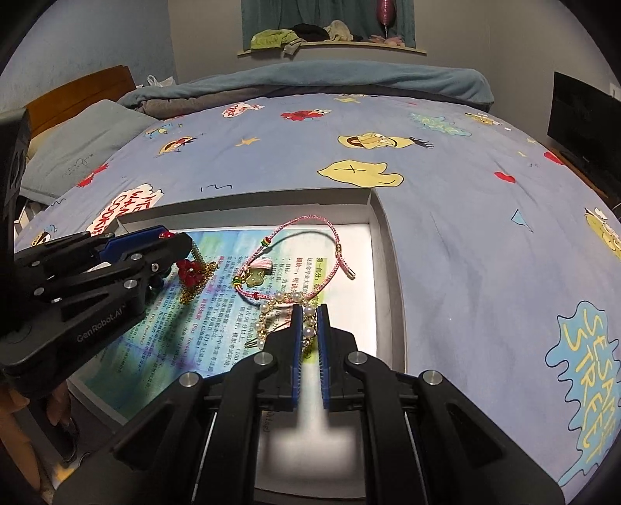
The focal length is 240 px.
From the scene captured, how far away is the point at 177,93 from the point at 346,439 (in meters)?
1.298

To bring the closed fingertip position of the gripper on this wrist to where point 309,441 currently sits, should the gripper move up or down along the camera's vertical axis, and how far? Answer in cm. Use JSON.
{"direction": "down", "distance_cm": 5.4}

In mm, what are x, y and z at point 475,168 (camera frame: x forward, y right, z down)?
(270, 246, -126)

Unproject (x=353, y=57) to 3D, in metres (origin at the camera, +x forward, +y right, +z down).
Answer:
(1.479, 0.392, -1.660)

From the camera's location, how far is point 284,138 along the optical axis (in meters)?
0.404

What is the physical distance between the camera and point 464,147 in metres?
0.332

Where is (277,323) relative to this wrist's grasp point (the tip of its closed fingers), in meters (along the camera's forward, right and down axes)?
(0.011, -0.019, 0.005)

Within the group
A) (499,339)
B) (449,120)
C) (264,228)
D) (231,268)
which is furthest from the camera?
(449,120)

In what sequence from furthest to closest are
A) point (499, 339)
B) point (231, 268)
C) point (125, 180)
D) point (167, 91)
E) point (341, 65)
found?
point (167, 91)
point (341, 65)
point (125, 180)
point (231, 268)
point (499, 339)

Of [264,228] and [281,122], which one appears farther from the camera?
[281,122]

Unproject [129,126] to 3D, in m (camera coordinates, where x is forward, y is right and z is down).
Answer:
(0.719, -0.786, -0.567)

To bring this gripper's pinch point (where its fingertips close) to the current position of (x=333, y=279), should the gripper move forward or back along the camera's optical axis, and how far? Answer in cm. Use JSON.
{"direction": "forward", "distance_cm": 3.1}

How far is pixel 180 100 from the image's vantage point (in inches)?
32.51

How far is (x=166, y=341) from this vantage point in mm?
140

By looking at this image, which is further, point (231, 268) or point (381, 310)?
point (231, 268)

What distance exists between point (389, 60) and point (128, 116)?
1973mm

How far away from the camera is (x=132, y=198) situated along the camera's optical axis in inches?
12.28

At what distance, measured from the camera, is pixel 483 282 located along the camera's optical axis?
5.47 inches

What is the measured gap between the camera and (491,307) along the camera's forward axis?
124mm

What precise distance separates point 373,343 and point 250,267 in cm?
10.3

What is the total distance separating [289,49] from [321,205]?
6.846ft

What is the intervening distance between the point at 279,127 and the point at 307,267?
0.420m

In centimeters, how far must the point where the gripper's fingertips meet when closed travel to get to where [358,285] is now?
4.3

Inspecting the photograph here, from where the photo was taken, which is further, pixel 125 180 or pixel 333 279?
pixel 125 180

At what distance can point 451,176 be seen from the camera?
0.834ft

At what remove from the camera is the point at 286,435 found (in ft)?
0.305

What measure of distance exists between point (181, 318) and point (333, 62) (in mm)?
1076
